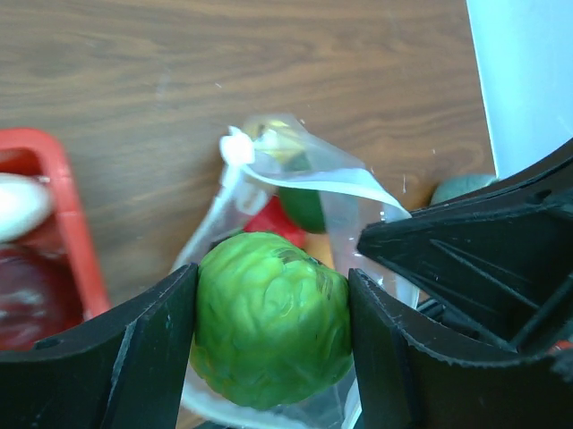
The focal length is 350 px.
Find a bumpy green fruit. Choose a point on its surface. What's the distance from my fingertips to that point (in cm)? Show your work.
Where the fingertips would meet: pixel (272, 275), depth ≈ 14.8 cm
Bumpy green fruit: pixel (271, 346), depth ≈ 12.0 cm
Forward = object depth − fingertip depth = 12.0 − 14.8 = -2.8 cm
Right of the fingertips ≈ 0.1 cm
Down from the fingertips ≈ 2.0 cm
Distance = √(forward² + right² + down²) = √((-2.8)² + 0.1² + 2.0²) = 3.4 cm
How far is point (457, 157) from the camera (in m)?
0.555
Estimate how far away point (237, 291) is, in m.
0.123
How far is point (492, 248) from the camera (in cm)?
14.6
